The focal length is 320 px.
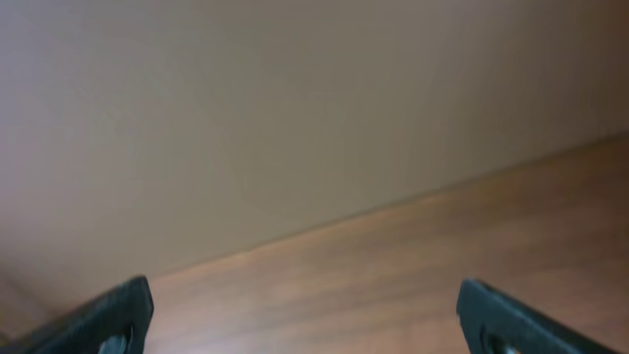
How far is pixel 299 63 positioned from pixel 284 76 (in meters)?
0.033

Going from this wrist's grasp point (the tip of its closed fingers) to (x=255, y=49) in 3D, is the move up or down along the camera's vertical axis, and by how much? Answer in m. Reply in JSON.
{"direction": "up", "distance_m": 0.242}

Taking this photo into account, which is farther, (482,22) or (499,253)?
(499,253)

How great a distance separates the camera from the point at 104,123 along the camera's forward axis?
59.3 centimetres

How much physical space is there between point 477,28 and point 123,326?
1.955 feet

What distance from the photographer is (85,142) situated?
2.015 ft

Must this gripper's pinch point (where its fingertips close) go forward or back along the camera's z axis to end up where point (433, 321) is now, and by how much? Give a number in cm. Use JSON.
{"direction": "forward", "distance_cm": 39.8}

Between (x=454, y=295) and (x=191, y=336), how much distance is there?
52.2 centimetres

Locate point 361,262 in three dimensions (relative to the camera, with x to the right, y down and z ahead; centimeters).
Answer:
(10.0, 17.2, 63.9)

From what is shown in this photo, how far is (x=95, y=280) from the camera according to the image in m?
0.870

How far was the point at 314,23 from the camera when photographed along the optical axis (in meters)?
0.499

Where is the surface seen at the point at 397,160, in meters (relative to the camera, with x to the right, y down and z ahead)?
(0.177, -0.031, 0.655)

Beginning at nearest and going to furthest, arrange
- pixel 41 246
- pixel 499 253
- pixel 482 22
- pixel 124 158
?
1. pixel 482 22
2. pixel 499 253
3. pixel 124 158
4. pixel 41 246

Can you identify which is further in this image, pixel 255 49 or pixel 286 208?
pixel 286 208

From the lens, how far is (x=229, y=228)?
762 mm

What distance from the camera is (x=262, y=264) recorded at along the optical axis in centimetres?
74.4

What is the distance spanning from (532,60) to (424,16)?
212 millimetres

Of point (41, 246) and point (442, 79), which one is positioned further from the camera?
point (41, 246)

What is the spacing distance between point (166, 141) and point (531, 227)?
687mm

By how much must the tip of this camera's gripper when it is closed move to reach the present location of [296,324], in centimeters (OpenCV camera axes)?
(-2.7, 23.8, 48.7)

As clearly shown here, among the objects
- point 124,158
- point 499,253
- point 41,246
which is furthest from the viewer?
point 41,246

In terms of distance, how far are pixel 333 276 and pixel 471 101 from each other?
0.422 m

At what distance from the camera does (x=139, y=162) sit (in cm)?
64.5

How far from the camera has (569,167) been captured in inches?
24.43

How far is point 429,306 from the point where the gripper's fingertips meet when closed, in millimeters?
494

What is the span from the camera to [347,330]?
1.756ft

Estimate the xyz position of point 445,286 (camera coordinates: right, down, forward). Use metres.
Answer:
(0.224, 0.185, 0.529)
